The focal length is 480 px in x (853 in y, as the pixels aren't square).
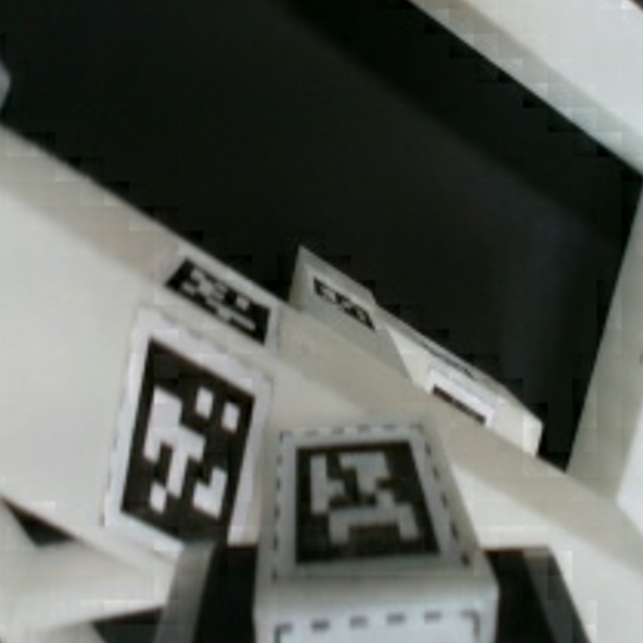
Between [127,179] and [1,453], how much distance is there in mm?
91

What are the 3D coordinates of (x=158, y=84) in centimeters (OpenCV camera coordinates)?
(-5.8, -4.7, 17.4)

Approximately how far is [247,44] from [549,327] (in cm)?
13.2

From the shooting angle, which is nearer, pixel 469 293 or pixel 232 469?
pixel 232 469

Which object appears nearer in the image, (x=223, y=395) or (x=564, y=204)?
(x=223, y=395)

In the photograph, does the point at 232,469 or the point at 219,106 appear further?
the point at 219,106

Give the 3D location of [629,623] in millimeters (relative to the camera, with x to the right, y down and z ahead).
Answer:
(79, 44, 124)

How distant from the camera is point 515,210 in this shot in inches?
7.36

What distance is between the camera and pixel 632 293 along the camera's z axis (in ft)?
0.607

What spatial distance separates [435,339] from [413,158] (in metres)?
0.041

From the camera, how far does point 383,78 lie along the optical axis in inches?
7.01

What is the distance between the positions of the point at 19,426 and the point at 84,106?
97mm

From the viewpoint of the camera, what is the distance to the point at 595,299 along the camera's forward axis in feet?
0.634

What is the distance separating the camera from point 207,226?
181 millimetres

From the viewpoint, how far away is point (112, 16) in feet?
0.560

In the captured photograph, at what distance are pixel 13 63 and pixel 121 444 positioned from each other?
11.2cm

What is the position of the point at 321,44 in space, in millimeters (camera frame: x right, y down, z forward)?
(0, -56, 175)

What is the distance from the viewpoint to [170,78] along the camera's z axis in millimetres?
174

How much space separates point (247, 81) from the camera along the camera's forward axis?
0.576 ft

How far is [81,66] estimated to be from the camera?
17.2 centimetres
